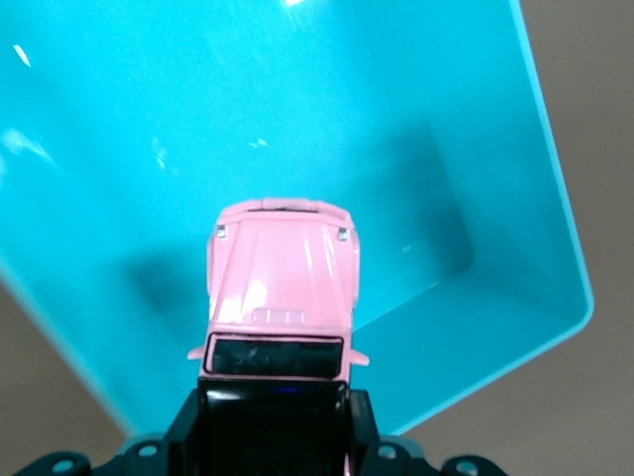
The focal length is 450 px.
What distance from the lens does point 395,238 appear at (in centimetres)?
32.2

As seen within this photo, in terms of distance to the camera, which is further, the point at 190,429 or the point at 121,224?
the point at 121,224

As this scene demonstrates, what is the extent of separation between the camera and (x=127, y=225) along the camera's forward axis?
0.28 meters

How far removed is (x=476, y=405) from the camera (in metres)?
0.38

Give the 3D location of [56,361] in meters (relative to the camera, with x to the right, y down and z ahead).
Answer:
(-0.171, 0.081, 0.285)

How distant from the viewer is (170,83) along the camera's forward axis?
0.26 m

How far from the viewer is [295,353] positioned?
13.3 cm

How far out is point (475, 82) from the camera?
247 mm

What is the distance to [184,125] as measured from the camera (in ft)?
0.89

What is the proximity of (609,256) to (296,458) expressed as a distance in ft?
1.19

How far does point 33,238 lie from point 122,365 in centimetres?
7.9

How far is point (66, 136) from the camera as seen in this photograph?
10.08 inches

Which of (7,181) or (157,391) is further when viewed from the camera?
(157,391)

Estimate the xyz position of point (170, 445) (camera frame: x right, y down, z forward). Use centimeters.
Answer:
(-4.0, 5.6, 11.8)

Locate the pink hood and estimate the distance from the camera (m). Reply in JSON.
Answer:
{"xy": [283, 267], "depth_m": 0.142}

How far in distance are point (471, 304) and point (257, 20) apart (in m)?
0.23

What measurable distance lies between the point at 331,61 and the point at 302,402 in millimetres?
223

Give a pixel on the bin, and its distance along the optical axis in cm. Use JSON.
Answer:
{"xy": [539, 251], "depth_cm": 26.7}
